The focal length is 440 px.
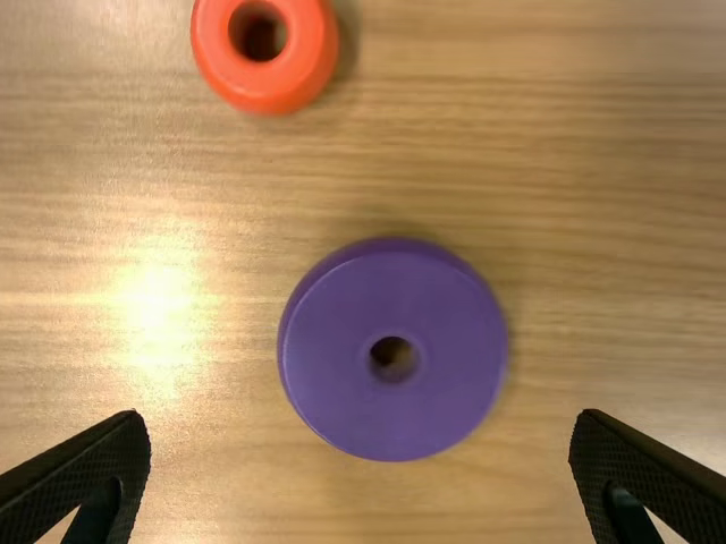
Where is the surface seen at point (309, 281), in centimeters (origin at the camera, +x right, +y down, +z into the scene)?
(-1.5, 0.2, 14.2)

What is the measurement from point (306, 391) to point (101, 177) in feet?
0.338

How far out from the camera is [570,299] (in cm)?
15.6

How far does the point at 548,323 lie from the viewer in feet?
0.519

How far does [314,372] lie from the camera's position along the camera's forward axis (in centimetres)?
14.2

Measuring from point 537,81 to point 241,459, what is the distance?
0.174 meters

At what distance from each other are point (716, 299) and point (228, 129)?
18.1 centimetres

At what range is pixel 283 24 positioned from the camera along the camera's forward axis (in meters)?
0.134

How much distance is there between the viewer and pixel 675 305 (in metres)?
0.156

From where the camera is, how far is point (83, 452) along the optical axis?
7.4 centimetres

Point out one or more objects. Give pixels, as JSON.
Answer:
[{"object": "purple ring", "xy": [437, 374]}]

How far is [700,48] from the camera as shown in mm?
140

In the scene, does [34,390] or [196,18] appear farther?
[34,390]

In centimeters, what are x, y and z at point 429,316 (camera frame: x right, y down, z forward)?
(2.3, 1.3, 13.8)

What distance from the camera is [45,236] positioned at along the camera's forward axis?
0.157 meters

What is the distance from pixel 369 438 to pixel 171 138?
12.1cm

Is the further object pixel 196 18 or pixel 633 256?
pixel 633 256
